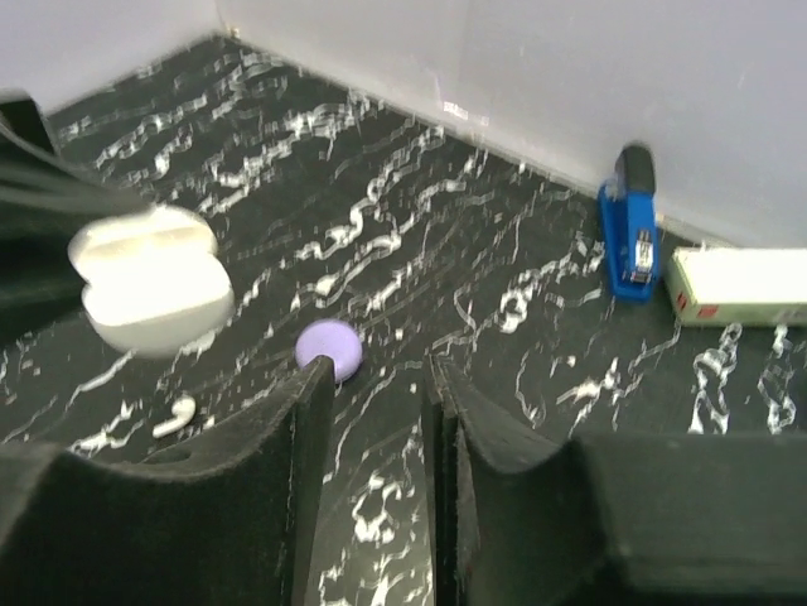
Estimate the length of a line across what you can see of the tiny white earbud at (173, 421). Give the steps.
Real size ≈ 3.2 cm
Opposite edges: (161, 437), (192, 398)
Size in the image = √((192 − 161)² + (437 − 398)²) = 50 px
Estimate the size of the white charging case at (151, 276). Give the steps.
Real size ≈ 5.4 cm
Opposite edges: (133, 215), (175, 354)
Size in the image = √((175 − 133)² + (354 − 215)²) = 145 px
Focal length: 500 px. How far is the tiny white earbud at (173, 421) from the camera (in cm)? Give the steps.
Distance from the camera = focal length × real size ÷ size in the image = 500 × 3.2 ÷ 50 = 32.0 cm
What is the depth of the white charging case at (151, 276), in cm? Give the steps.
Distance from the camera = focal length × real size ÷ size in the image = 500 × 5.4 ÷ 145 = 18.6 cm
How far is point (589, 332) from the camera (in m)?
0.401
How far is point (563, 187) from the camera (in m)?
0.510
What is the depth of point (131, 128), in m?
0.554
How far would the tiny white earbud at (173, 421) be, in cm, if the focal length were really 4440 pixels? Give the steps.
Distance from the camera = focal length × real size ÷ size in the image = 4440 × 3.2 ÷ 50 = 284.2 cm
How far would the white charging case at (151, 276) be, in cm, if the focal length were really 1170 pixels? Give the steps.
Distance from the camera = focal length × real size ÷ size in the image = 1170 × 5.4 ÷ 145 = 43.6 cm
